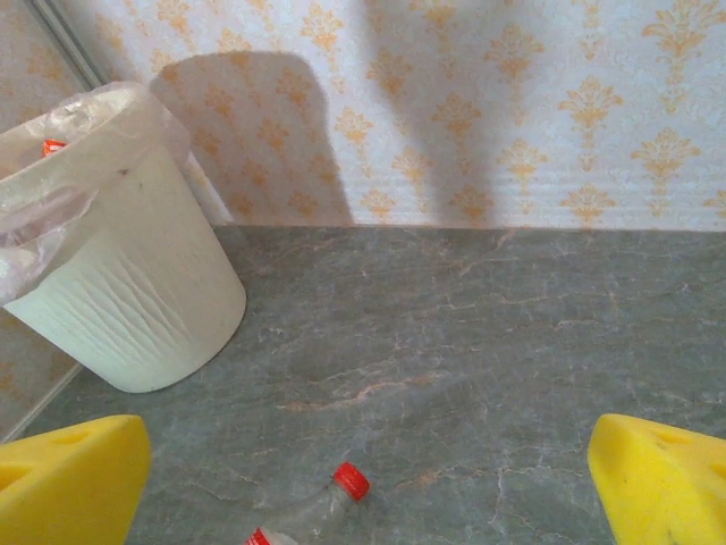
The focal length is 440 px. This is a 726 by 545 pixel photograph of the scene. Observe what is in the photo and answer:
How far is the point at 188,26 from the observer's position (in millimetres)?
590

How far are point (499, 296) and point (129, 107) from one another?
439 millimetres

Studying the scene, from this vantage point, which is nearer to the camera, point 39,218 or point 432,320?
point 39,218

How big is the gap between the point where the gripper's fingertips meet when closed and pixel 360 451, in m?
0.352

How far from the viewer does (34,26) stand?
64.6cm

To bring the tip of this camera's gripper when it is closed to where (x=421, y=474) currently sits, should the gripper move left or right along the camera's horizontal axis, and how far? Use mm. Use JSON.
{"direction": "right", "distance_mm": 47}

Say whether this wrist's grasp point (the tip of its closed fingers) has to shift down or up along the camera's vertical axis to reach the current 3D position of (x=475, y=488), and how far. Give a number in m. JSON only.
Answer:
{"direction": "down", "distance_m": 0.145}

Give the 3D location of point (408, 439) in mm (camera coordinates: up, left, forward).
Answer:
(-159, -38, 411)

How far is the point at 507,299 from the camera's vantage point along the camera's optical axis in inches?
19.76

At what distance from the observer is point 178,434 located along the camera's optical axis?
1.635ft

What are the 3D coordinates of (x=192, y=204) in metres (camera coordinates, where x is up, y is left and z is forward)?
(0.078, 0.213, 0.538)

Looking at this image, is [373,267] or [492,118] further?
[373,267]

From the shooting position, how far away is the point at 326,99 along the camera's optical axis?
1.903ft

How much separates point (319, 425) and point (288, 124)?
0.414 meters

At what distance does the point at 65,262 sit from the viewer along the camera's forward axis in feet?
1.355

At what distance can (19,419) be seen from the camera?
2.173ft

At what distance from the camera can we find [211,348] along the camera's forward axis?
1.842 ft

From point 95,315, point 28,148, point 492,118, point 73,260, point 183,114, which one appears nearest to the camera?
point 73,260

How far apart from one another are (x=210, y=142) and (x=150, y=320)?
35.8 centimetres

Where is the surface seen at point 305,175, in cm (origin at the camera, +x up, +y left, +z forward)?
(14.5, 9.6, 68.9)

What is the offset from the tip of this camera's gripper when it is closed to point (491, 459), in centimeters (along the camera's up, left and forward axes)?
(-12.7, -10.5, 28.3)

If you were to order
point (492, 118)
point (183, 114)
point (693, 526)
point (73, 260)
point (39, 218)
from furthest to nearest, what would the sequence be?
point (183, 114)
point (492, 118)
point (73, 260)
point (39, 218)
point (693, 526)

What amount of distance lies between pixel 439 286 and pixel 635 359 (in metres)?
0.222

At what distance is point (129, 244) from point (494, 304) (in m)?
0.392

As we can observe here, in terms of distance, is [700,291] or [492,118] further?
[492,118]

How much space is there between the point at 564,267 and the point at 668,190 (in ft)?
0.442

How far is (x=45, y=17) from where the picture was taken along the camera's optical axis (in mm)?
642
